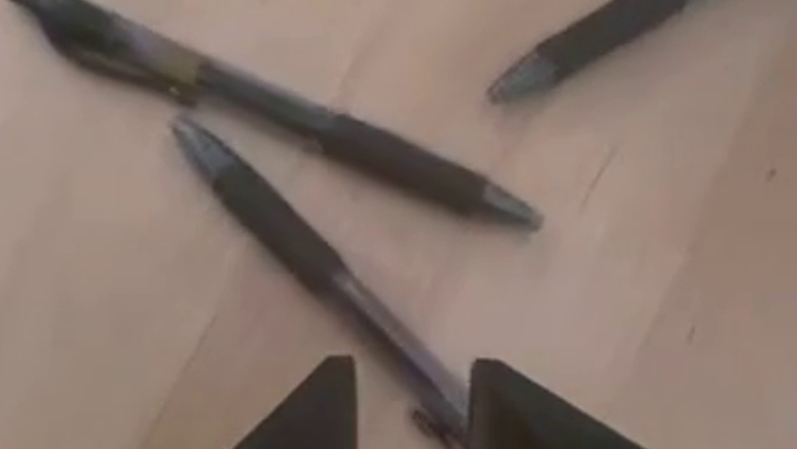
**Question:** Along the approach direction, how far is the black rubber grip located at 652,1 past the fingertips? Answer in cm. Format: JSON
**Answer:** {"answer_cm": 10.3}

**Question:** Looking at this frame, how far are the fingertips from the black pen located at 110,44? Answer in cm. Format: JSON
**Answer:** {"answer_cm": 12.2}

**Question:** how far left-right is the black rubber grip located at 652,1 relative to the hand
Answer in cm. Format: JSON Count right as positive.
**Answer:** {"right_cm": 7.1}

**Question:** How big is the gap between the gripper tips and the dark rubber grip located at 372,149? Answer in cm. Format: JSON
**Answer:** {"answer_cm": 8.6}

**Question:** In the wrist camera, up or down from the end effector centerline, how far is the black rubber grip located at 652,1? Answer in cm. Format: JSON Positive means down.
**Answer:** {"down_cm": -5.6}

